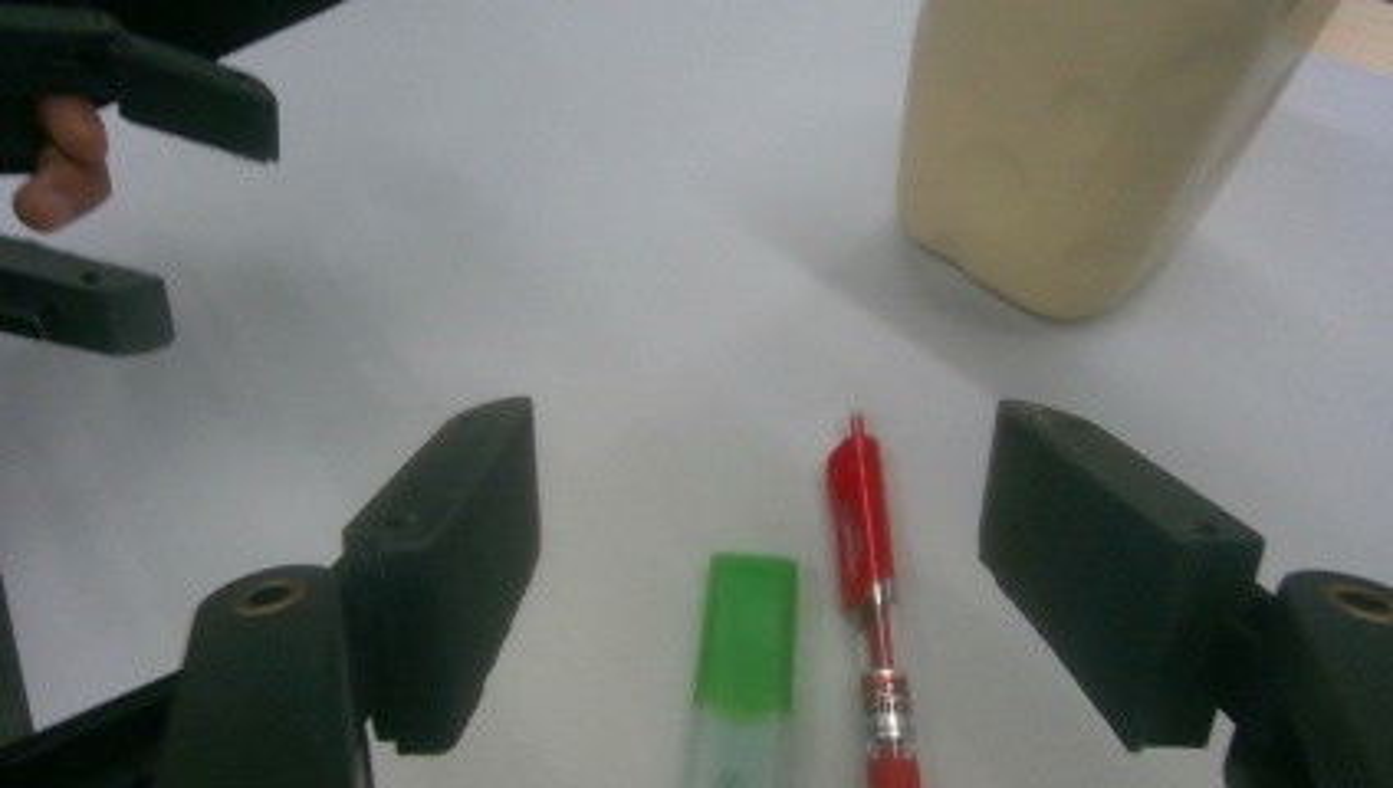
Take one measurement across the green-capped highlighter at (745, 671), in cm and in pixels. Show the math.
Real span ≈ 2.3 cm
Edges: (697, 669), (792, 674)
Span in the image = √((792 − 697)² + (674 − 669)²) = 95 px
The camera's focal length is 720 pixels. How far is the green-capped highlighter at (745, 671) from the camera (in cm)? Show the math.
Distance = focal length × real span / span in the image = 720 × 2.3 / 95 = 17.4 cm
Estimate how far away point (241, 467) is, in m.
0.240
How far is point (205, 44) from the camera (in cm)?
43.0
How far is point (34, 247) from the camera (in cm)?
15.4
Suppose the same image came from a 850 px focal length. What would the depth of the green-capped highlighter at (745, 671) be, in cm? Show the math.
Distance = focal length × real span / span in the image = 850 × 2.3 / 95 = 20.6 cm
